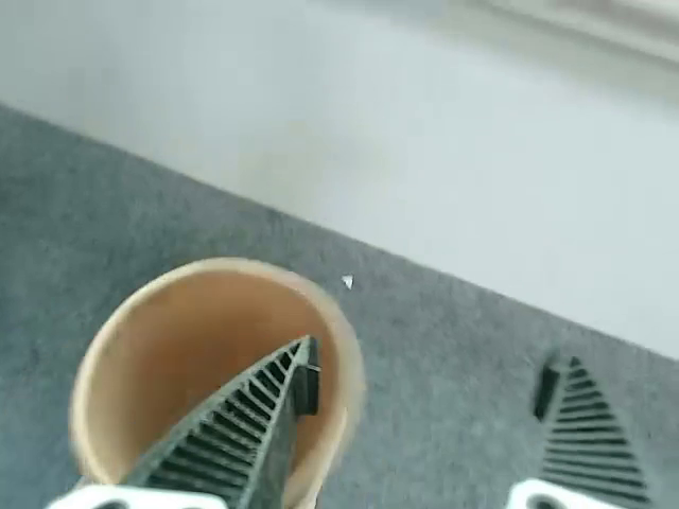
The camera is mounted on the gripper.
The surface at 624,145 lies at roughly 310 millimetres from the camera.
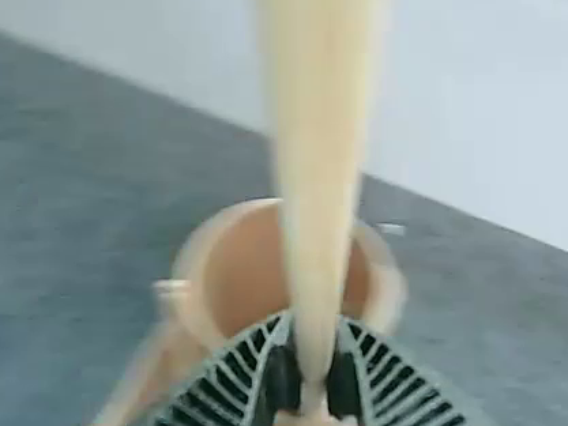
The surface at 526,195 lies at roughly 474 millimetres from the camera.
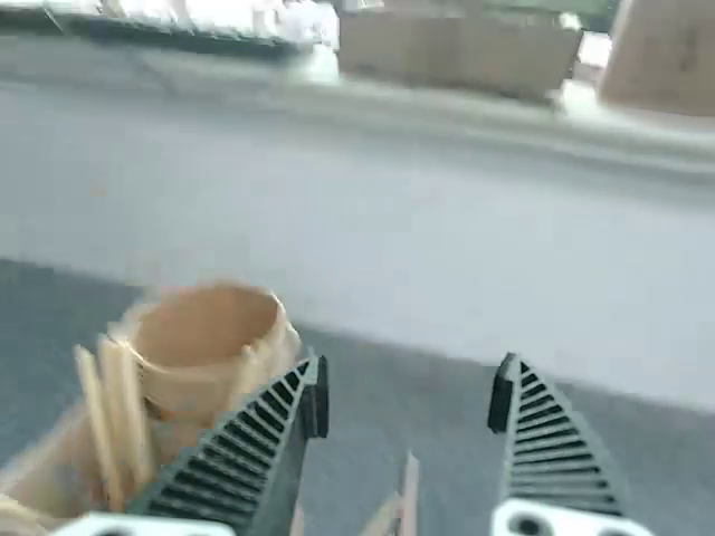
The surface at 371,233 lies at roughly 507 millimetres from the camera.
